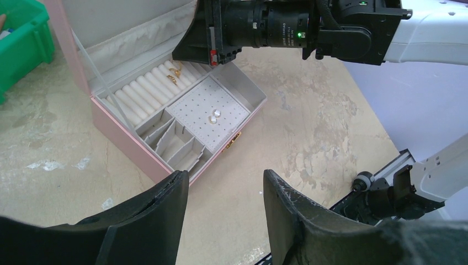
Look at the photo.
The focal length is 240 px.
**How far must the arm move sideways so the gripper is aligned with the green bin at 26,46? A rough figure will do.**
left 11 inches

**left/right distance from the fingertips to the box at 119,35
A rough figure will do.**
left 6 inches

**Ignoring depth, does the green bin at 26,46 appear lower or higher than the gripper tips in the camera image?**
higher

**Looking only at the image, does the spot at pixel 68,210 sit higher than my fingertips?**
no

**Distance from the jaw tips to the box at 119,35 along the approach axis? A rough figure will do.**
about 8 inches

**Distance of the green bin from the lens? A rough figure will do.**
about 12 inches

